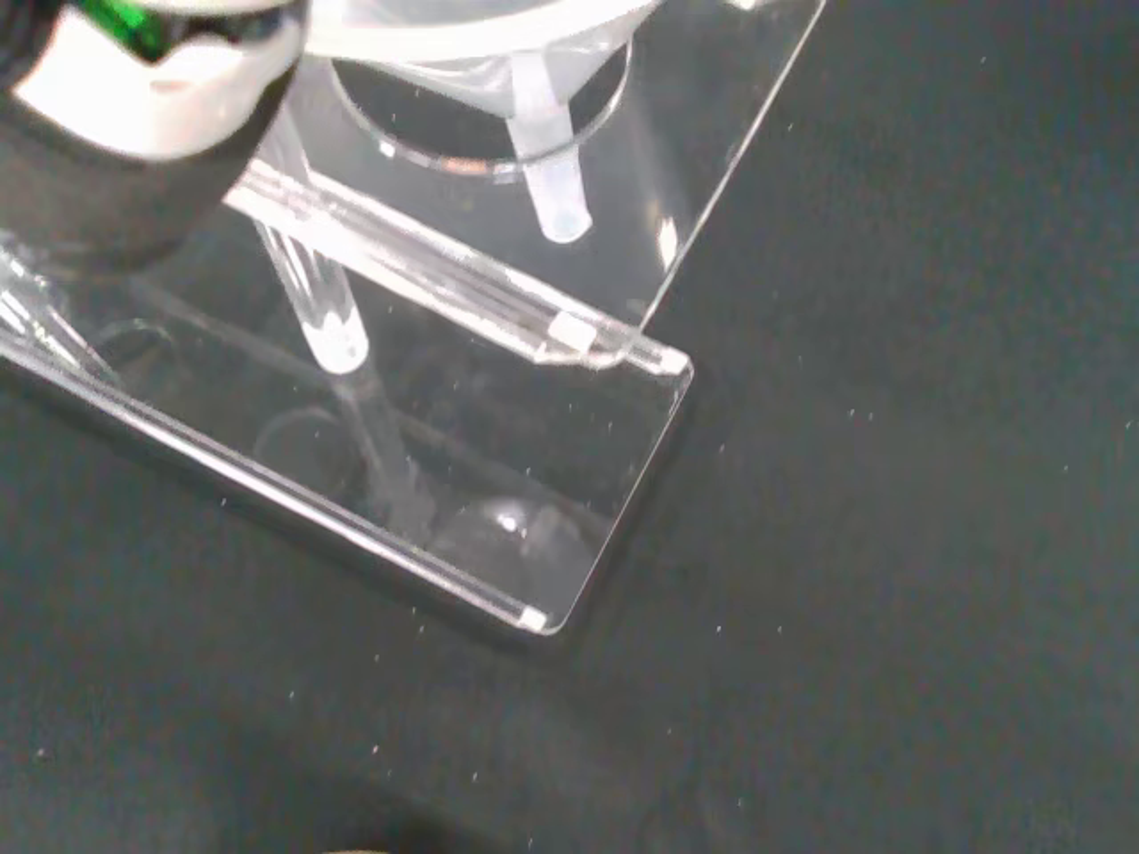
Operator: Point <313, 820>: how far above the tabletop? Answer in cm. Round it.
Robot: 0 cm.
